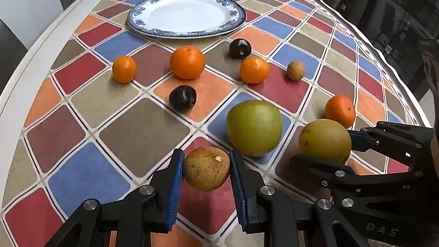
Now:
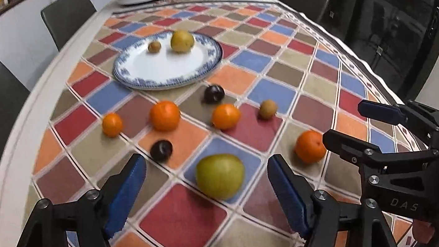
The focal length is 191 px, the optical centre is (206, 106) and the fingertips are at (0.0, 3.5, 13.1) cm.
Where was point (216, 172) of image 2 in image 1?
[256, 120]
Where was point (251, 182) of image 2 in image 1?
[282, 142]
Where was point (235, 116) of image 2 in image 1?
[264, 70]
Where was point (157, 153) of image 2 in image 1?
[178, 100]
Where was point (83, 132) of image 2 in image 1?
[88, 80]
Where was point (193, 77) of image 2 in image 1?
[217, 31]
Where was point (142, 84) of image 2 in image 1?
[160, 33]
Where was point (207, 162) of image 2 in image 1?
[246, 107]
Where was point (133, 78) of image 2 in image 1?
[149, 28]
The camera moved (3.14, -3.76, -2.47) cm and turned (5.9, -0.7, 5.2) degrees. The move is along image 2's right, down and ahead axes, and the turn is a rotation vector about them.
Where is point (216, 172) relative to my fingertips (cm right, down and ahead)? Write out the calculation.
Match in image 1: (256, 120)
Lens distortion: small
Corrected for the turn = (256, 120) rotated by (-5.9, 0.7, -5.2) degrees = (261, 135)
Shift in x = 261 - 216 = 45 px
Pixels from centre = 261 - 206 = 55 px
Depth = (focal length * move right - pixels from centre * move ahead) / shift = (191 * 3.14 - 55 * (-2.47)) / 45 = (599.74 - (-135.85)) / 45 = 735.59 / 45 = 16.3 cm
Right of the camera ~ 0.9 cm
Down from the camera ~ 5.9 cm
Offset = (right, down, depth) - fingertips = (0.9, 5.9, 16.3) - (0.0, 3.5, 13.1) = (0.9, 2.4, 3.2) cm
Between the fingers? no
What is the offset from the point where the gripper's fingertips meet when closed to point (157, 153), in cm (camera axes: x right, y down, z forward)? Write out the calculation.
Match in image 1: (178, 100)
Lens distortion: too large to triangulate
Depth ~ 20.1 cm
Right of the camera ~ -5.4 cm
Down from the camera ~ 5.2 cm
Offset = (right, down, depth) - fingertips = (-5.4, 5.2, 20.1) - (0.0, 3.5, 13.1) = (-5.4, 1.7, 7.0) cm
Between the fingers? no
